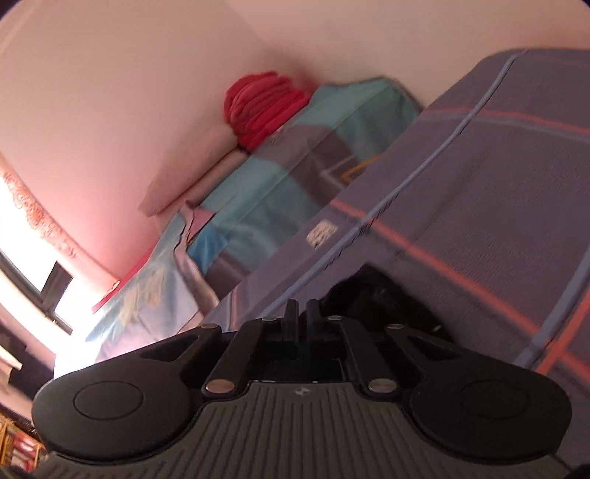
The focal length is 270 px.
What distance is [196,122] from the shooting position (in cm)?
111.8

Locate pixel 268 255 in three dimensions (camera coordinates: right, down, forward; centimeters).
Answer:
(-8.0, 4.1, 69.4)

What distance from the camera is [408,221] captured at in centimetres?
18.1

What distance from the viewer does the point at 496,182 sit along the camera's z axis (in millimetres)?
145

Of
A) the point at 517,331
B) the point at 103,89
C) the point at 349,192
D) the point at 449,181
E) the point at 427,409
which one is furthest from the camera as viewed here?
the point at 103,89

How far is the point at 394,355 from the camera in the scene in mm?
74

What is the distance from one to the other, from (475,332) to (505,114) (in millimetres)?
194

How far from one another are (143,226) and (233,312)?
3.963 feet

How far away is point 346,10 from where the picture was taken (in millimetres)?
542

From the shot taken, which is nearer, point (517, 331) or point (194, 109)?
point (517, 331)

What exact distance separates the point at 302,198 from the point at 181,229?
1.555 ft

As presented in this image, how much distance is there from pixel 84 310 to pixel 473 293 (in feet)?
6.934

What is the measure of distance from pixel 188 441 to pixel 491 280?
0.139m

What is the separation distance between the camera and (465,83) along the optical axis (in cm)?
24.3

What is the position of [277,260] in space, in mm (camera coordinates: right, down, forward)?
(-22, 20, 263)

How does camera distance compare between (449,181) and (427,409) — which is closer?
(427,409)

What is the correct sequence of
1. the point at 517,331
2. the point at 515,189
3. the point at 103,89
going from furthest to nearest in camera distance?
the point at 103,89
the point at 515,189
the point at 517,331

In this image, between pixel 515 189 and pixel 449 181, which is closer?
pixel 515 189

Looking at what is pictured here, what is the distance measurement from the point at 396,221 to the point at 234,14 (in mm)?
1360

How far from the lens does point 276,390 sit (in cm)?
5.5

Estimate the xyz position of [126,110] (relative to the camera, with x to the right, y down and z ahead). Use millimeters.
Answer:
(-808, -602, 992)

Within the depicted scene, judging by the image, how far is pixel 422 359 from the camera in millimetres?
64

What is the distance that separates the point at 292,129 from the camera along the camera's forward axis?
0.833 metres
